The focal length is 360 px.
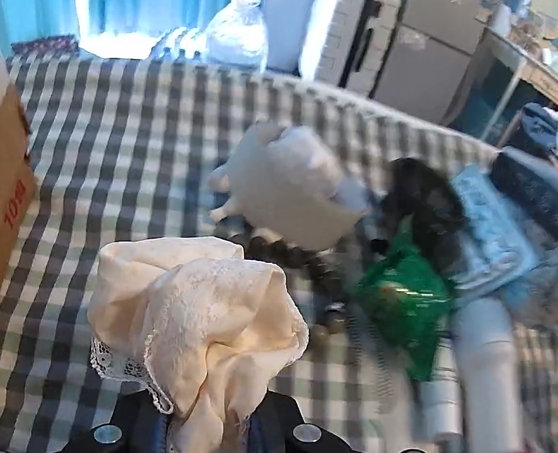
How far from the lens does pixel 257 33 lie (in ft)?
3.945

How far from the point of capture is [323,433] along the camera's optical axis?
74mm

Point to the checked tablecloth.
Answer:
[129,165]

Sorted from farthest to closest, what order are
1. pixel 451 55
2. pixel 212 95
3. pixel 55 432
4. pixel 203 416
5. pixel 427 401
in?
1. pixel 451 55
2. pixel 212 95
3. pixel 427 401
4. pixel 55 432
5. pixel 203 416

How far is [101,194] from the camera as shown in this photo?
0.648 feet

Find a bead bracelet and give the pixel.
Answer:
[295,259]

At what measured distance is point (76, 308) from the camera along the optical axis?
15.6 cm

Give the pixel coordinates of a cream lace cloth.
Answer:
(206, 324)

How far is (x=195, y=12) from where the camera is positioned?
1.595 metres

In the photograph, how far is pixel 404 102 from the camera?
154.5 centimetres

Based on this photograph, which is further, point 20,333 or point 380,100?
point 380,100

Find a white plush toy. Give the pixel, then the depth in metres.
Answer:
(289, 194), 0.174 metres

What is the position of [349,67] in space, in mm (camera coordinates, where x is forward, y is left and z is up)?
(1420, -321, 668)

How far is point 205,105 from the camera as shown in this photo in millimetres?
251

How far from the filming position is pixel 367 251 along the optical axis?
0.745 ft

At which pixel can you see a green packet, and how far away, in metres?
[401,306], 0.166 metres

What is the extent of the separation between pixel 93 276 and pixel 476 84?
2.137 meters

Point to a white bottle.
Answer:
(490, 377)

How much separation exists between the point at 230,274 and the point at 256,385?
28 millimetres

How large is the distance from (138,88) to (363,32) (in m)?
1.336

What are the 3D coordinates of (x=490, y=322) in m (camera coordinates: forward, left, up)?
(0.179, -0.124, -0.048)
